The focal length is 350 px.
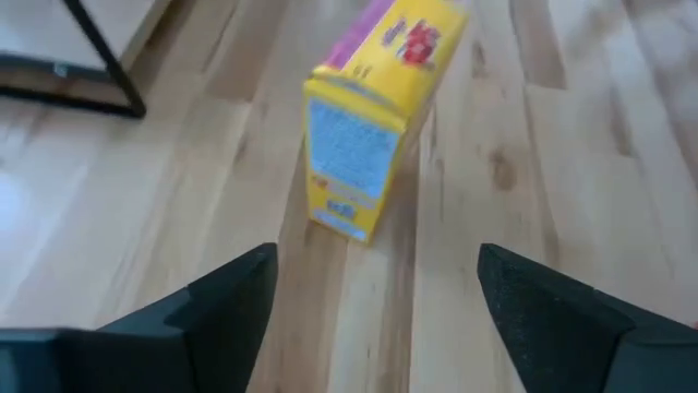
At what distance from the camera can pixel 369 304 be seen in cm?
20.8

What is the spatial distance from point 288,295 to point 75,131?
0.190 metres

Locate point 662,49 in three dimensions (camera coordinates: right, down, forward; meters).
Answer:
(0.314, -0.151, 0.354)

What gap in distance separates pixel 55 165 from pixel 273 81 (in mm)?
160

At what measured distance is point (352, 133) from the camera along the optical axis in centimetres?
13.5

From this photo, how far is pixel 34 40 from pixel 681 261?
17.70 inches

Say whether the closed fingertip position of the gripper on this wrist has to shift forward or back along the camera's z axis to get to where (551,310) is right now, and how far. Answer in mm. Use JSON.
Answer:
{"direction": "back", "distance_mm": 35}

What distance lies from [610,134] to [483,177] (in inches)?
5.08

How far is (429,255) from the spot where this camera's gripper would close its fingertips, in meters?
0.123

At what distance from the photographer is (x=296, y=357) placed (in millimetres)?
191

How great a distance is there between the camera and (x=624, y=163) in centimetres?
27.9

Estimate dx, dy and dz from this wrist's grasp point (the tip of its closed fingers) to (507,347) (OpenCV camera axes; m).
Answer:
(0.031, 0.019, -0.018)

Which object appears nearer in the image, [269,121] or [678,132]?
[269,121]

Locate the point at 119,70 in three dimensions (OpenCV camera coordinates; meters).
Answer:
(-0.145, -0.081, 0.219)

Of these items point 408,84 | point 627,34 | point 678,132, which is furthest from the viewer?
point 627,34

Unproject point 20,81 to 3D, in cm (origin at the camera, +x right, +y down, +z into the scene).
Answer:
(-24.4, -8.7, 25.8)

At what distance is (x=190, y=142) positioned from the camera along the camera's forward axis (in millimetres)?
248

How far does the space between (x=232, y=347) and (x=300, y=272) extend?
0.450 ft

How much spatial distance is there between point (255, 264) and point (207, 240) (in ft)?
0.474

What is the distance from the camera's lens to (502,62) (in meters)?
0.321

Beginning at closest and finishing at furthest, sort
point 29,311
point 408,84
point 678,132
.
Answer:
1. point 408,84
2. point 29,311
3. point 678,132

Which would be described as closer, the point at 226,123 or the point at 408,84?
the point at 408,84

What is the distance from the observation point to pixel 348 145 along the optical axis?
0.142 meters

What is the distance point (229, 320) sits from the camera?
73mm

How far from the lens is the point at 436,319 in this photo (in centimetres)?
20.7

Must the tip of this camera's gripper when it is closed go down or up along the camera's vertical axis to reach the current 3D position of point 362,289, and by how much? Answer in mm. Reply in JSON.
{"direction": "down", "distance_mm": 35}

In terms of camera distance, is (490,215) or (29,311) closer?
(29,311)
